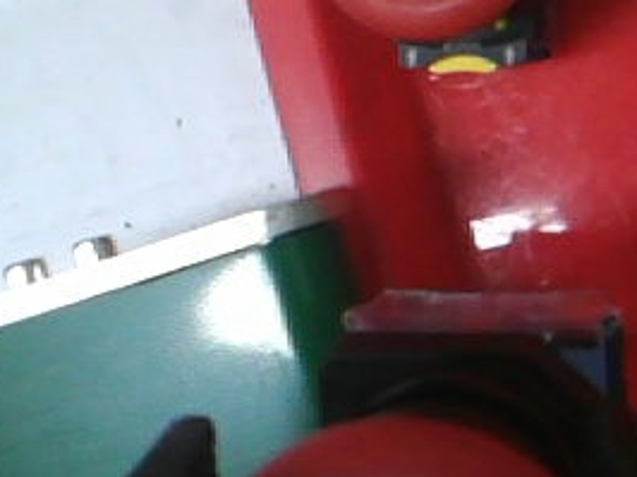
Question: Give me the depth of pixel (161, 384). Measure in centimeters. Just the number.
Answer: 19.8

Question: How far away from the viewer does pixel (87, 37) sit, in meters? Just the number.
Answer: 0.275

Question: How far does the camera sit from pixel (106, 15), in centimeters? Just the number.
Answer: 27.4

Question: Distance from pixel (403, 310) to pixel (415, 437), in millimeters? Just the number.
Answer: 41

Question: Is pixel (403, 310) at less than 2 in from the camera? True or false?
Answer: False

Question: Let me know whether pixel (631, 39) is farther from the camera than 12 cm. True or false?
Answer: True

